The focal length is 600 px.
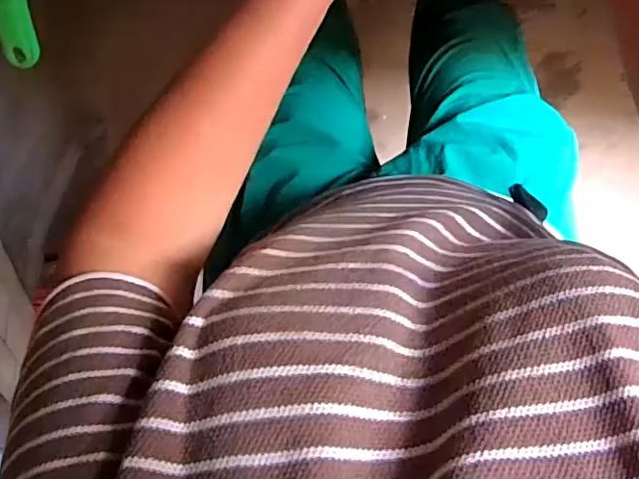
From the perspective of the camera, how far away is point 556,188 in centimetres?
57.3

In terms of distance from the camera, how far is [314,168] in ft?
1.97

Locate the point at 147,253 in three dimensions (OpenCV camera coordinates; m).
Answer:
(-0.092, 0.008, 0.308)

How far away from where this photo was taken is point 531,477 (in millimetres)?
189

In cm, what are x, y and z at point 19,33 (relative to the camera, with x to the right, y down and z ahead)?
(-19.0, -11.9, 31.7)

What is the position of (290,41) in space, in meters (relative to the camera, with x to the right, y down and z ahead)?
(-0.018, -0.110, 0.321)

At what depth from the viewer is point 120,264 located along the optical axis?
30.2cm

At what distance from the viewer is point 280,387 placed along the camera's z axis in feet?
0.73

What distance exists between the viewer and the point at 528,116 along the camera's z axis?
0.61 metres

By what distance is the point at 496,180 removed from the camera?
0.55m

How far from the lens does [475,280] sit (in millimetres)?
279

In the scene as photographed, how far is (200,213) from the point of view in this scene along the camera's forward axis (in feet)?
1.09
